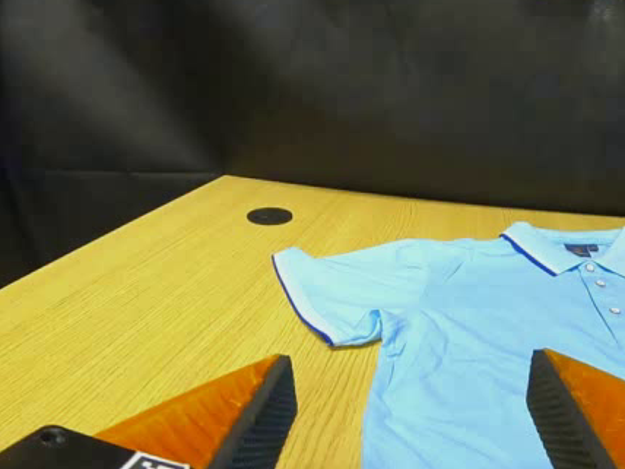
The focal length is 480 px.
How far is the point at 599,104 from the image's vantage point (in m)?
0.47

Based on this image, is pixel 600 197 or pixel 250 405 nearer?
pixel 250 405

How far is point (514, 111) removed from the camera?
512 millimetres

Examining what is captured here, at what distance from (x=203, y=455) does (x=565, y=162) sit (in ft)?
1.87

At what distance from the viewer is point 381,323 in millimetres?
327

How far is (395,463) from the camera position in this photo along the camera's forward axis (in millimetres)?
212

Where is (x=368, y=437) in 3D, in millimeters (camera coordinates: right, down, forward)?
(24, 125, 231)

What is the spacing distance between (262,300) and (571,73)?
0.45m

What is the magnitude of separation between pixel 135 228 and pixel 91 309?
0.592ft

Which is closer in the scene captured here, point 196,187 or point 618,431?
point 618,431

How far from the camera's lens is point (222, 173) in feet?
2.25

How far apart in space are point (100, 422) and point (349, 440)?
14.0 cm

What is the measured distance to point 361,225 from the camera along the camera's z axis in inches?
21.02

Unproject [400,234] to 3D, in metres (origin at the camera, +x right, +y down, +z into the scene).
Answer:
(0.097, 0.001, 0.510)

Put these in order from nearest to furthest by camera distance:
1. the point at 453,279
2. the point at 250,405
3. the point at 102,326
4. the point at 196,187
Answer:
the point at 250,405, the point at 102,326, the point at 453,279, the point at 196,187

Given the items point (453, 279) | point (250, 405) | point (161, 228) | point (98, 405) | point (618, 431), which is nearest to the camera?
point (618, 431)

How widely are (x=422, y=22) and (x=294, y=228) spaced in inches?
12.45

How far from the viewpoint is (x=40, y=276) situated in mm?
377

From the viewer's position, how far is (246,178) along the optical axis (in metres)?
0.68

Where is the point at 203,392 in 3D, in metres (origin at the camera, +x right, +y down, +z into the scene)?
(-0.034, 0.053, 0.130)

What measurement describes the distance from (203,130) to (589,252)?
537 millimetres

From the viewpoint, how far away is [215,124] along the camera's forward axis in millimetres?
643
